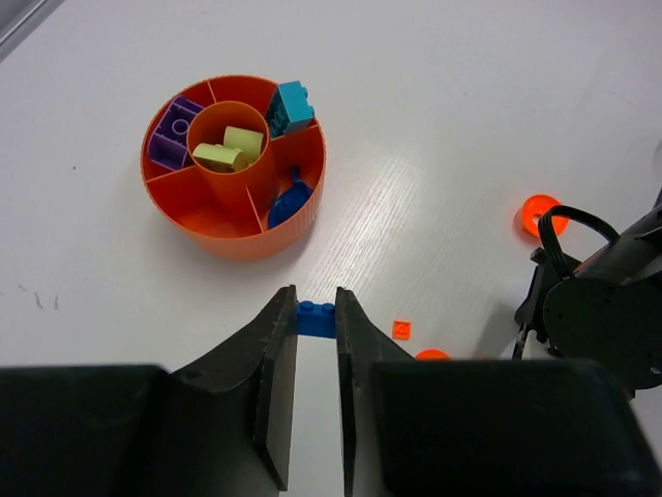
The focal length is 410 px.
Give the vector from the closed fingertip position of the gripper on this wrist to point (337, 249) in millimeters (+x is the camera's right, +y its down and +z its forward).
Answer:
(10, -18, 259)

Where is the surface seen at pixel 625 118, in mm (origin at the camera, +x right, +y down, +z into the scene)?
(338, -152, 467)

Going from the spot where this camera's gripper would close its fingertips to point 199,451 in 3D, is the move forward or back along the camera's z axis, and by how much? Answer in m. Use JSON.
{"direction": "back", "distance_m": 0.100}

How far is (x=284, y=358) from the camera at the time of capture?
0.098 meters

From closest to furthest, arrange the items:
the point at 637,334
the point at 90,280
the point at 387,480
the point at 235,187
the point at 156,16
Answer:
1. the point at 387,480
2. the point at 637,334
3. the point at 235,187
4. the point at 90,280
5. the point at 156,16

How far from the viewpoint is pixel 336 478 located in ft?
1.159

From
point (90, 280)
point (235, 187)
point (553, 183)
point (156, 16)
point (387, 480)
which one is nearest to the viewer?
point (387, 480)

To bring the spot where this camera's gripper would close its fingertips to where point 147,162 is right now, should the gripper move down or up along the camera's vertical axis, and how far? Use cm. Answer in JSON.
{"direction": "up", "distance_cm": 8.9}

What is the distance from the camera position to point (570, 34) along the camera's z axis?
496mm

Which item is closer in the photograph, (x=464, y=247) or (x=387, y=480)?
(x=387, y=480)

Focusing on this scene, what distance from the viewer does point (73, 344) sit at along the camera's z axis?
0.372 m

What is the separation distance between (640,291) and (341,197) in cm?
29.4

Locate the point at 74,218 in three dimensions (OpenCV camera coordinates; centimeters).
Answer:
(-26.1, -3.0, 40.3)

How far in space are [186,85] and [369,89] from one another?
0.674 ft

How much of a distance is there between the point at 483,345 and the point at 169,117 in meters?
0.348

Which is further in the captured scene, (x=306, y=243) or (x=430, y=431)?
(x=306, y=243)

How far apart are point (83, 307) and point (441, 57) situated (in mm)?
470

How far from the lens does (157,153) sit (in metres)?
0.334

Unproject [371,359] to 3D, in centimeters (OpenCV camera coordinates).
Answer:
(0.7, 2.2, 8.2)

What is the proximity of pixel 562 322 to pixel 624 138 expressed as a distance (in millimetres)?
381

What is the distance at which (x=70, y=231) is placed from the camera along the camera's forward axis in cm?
40.0

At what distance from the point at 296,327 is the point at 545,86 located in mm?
481

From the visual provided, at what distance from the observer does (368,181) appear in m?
0.429

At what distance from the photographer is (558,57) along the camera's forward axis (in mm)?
486

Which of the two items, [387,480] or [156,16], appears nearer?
[387,480]

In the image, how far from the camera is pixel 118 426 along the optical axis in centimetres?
3.2

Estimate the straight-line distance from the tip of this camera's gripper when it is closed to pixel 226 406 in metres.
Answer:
0.100
